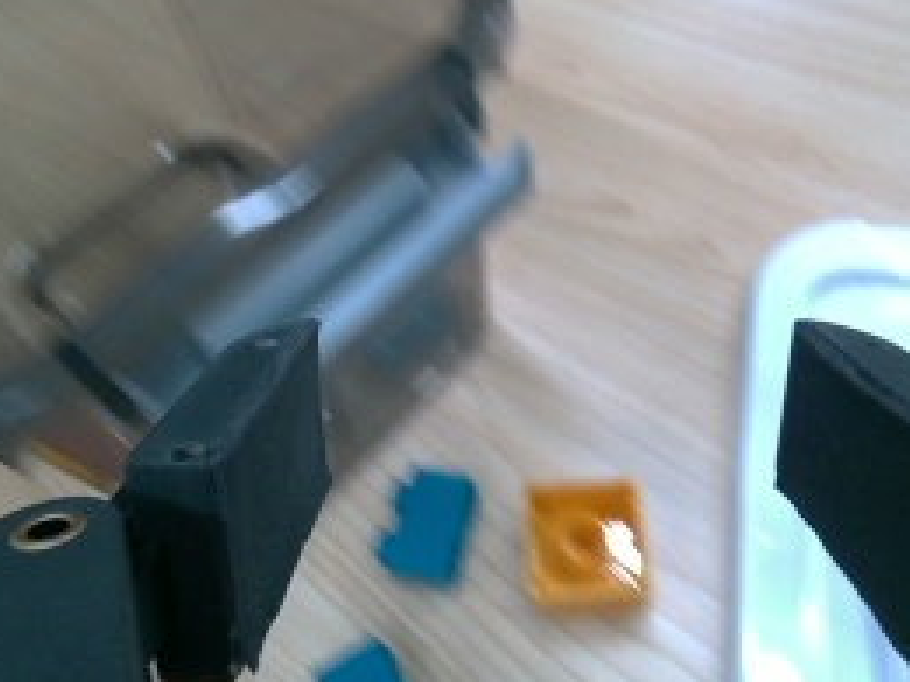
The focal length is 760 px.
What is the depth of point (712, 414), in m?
0.244
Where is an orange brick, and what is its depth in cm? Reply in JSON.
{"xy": [589, 543], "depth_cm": 20.9}
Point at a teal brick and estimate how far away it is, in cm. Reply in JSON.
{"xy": [428, 522], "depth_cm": 22.1}
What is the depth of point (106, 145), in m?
0.350
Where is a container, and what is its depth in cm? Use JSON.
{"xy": [103, 169], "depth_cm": 35.6}
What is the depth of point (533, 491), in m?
0.213
